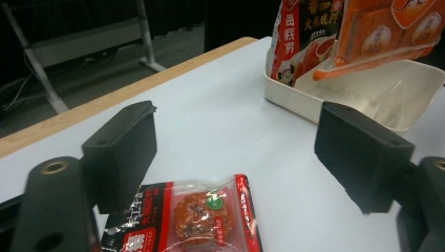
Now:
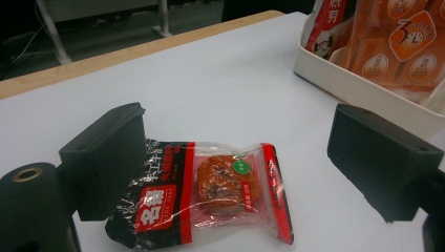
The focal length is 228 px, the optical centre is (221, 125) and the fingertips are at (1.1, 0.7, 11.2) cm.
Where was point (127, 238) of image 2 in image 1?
out of view
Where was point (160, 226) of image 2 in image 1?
out of view
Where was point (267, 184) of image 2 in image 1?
[240, 215]
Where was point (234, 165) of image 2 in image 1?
[208, 201]
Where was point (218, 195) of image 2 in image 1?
[193, 233]
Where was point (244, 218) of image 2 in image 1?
out of view
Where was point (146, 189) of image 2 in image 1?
[128, 235]
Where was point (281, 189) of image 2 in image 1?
[253, 219]
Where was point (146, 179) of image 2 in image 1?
[128, 224]
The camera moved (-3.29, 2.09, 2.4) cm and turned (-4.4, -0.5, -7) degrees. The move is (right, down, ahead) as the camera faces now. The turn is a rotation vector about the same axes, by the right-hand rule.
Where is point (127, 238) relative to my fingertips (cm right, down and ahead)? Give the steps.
Match in image 1: out of view, so can't triangulate
Estimated depth ≈ 17.1 cm
Right of the camera = (x − centre x) × depth / focal length = (127 − 221) × 17.1 / 228 = -7.1 cm
Down from the camera = (y − centre y) × depth / focal length = (238 − 125) × 17.1 / 228 = 8.5 cm
Offset = (right, down, depth) − fingertips = (-7.1, 8.5, 17.1) − (1.1, 0.7, 11.2) = (-8.2, 7.8, 5.9) cm
If I closed now, would that point be between the fingertips? no
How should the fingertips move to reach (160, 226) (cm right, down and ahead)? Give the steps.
Match in image 1: out of view, so can't triangulate
Estimated depth ≈ 18.2 cm
Right of the camera = (x − centre x) × depth / focal length = (160 − 221) × 18.2 / 228 = -4.9 cm
Down from the camera = (y − centre y) × depth / focal length = (226 − 125) × 18.2 / 228 = 8.1 cm
Offset = (right, down, depth) − fingertips = (-4.9, 8.1, 18.2) − (1.1, 0.7, 11.2) = (-6.0, 7.4, 7.0) cm
If I closed now, would that point be between the fingertips? no
